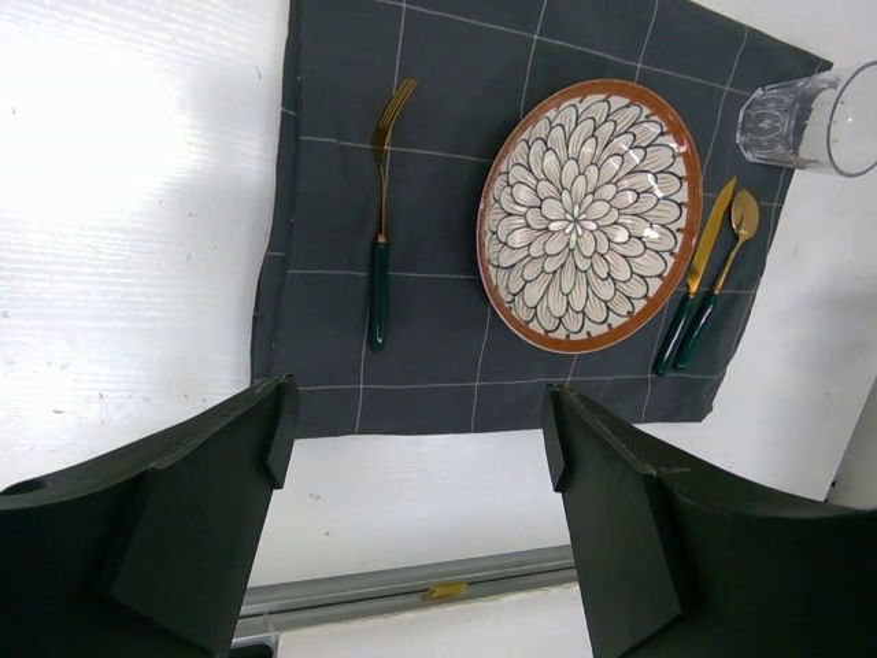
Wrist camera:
Q1. Quick check: fingertips to the flowered plate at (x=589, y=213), along the approach axis, how far? A rough figure will do.
A1. 27 cm

Q2. Please say if the knife is on the left or right of the tool.
A2. right

Q3. L/R offset to the flowered plate from the tips? A rough figure will do.
A3. right 13 cm

Q4. how far the cloth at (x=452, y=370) from gripper fingers
A rough figure will do.
A4. 29 cm

